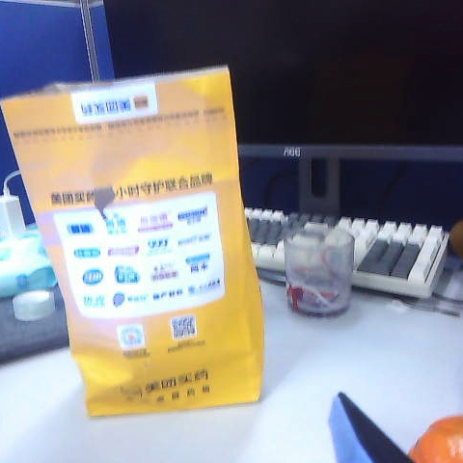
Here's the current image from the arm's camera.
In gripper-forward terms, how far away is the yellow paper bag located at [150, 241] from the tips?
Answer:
Roughly 197 millimeters ahead of the tips.
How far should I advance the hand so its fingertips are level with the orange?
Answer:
88 millimeters or so.
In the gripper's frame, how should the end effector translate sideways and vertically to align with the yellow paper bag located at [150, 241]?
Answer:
The in-plane displacement from the gripper axis to the yellow paper bag located at [150, 241] amounts to 33 millimeters to the left and 87 millimeters down.
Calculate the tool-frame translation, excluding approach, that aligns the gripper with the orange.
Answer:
Slide 149 millimeters to the right and 145 millimeters down.
